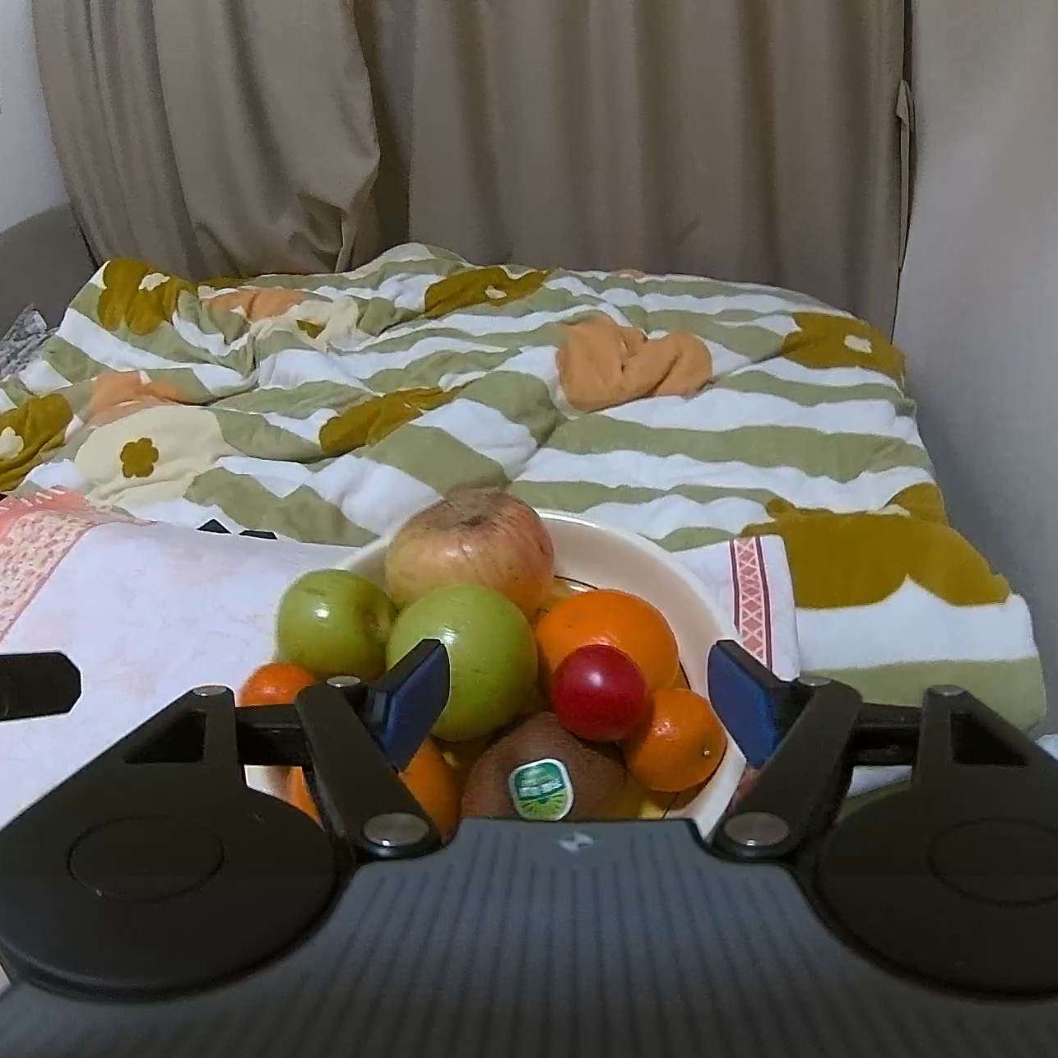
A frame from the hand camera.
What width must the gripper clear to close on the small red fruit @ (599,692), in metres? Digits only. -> 0.031
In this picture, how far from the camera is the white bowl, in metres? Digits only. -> 0.293
